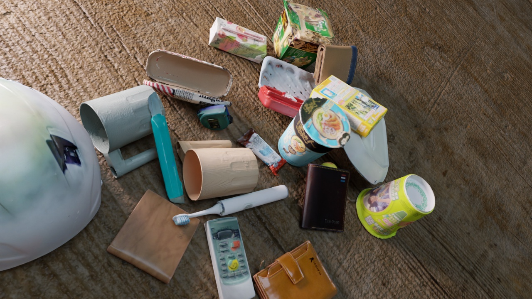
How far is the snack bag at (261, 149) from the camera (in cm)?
73.2
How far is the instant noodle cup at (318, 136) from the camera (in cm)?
73.8
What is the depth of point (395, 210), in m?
0.709
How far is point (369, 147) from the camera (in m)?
0.817
